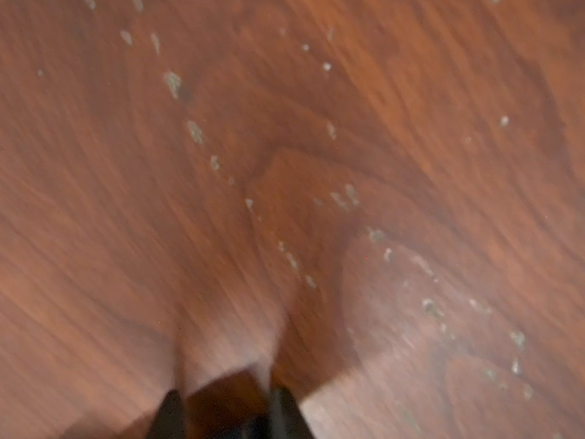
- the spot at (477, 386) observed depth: 4.0 in
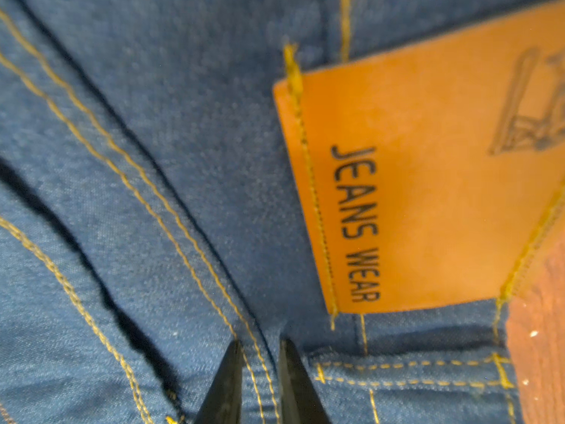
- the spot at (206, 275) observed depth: 3.1 in
